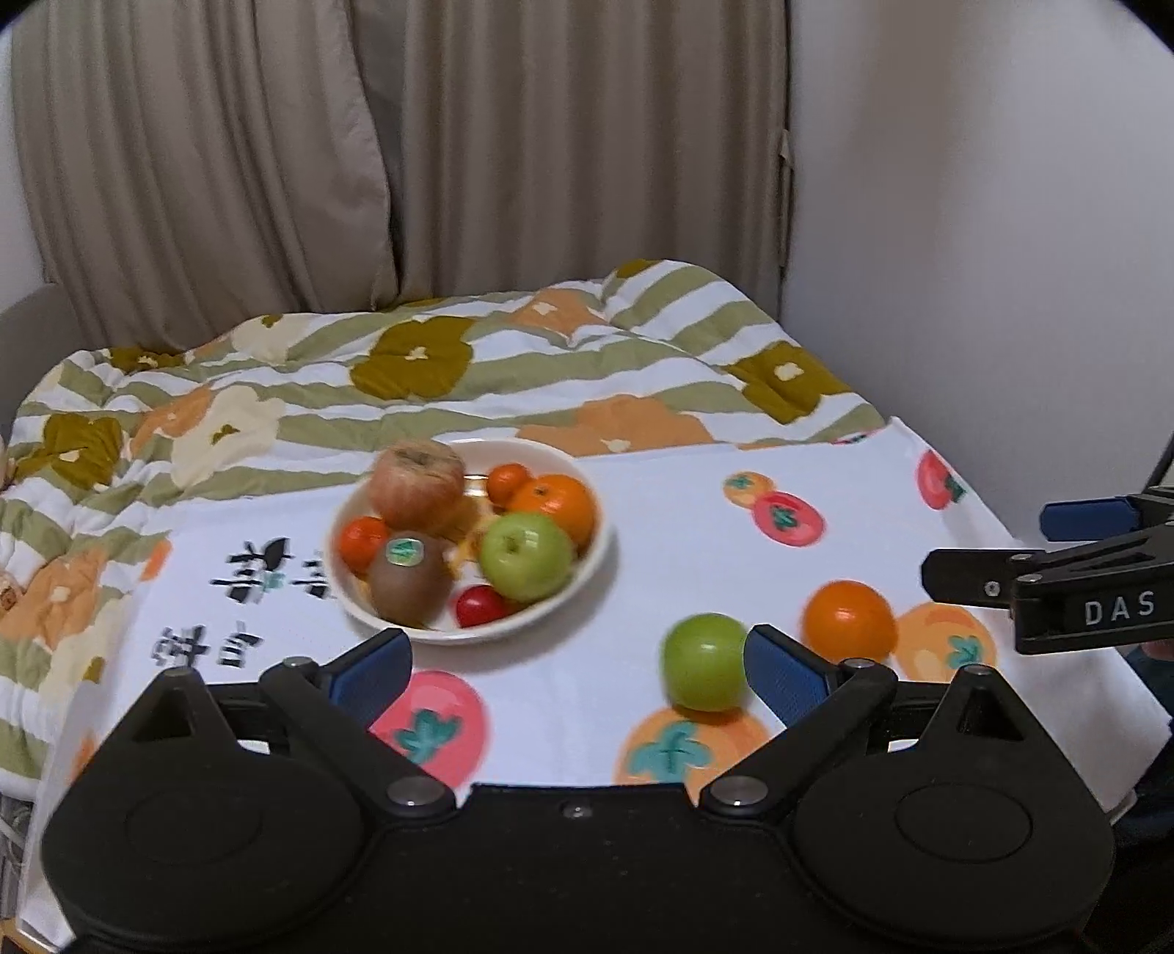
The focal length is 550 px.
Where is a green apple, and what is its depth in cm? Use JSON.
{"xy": [527, 555], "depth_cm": 29.4}
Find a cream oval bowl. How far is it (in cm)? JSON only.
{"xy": [483, 455], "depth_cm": 43.1}
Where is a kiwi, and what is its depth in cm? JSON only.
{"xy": [409, 577], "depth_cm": 31.3}
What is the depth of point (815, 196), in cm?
109.5
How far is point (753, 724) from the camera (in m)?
0.273
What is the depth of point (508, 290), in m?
1.357
